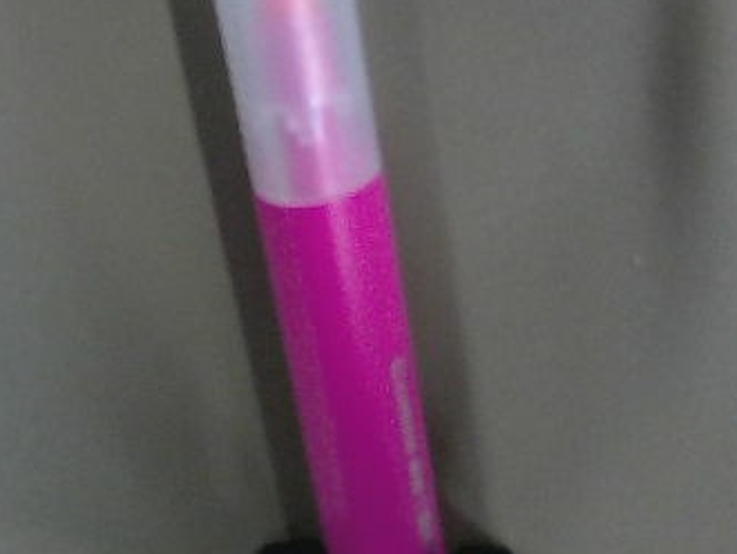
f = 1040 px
**Question:** What depth does the camera see the pink pen at 338,347 at (centimeters)?
**Answer:** About 12.4 centimetres

**Question:** Estimate the extra distance from the camera to the spot at 458,461 compared with the spot at 307,137. I need it in centimeters.
**Answer:** About 3.3 centimetres

**Question:** Depth of the spot at 726,528 from the viewer (centimeters)?
**Answer:** About 15.3 centimetres

**Question:** What distance is the spot at 420,14 from the camera at (centimeters)?
**Answer:** About 12.0 centimetres

**Question:** what's the real distance the spot at 269,144 to the pink pen at 338,347
I need it in centimeters.
**Answer:** About 2.6 centimetres

